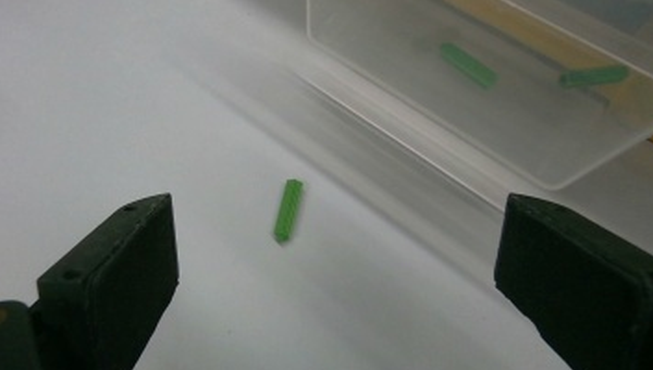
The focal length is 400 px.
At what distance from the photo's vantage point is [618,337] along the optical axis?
68 millimetres

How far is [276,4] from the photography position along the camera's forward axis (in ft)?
0.68

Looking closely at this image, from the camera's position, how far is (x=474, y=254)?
16.0 centimetres

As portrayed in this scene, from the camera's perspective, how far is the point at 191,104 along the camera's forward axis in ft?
0.59

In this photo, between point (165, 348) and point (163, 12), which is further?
point (163, 12)

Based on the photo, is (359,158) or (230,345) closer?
(230,345)

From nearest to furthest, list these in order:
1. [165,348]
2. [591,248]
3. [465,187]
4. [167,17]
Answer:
[591,248], [165,348], [465,187], [167,17]

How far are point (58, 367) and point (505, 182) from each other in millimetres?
165

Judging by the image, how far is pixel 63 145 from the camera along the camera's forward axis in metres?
0.17

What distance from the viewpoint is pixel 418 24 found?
0.20 m

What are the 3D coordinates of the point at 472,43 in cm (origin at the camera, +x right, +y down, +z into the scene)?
(7.1, -6.9, 20.2)

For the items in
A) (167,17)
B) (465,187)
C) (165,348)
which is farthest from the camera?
(167,17)

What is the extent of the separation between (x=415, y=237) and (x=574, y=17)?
0.12 m

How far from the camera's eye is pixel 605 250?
2.87 inches

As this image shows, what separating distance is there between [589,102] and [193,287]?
0.626ft

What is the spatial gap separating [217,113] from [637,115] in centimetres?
18.1

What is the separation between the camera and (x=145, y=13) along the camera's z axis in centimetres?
19.9

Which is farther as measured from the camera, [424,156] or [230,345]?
[424,156]

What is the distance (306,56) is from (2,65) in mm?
146

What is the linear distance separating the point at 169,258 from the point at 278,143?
9.3cm

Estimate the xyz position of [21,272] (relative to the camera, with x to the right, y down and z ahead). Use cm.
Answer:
(-11.7, 3.4, 14.6)

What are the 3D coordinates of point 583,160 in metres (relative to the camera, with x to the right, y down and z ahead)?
(0.110, -0.011, 0.179)

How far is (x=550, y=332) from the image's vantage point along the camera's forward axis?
83mm
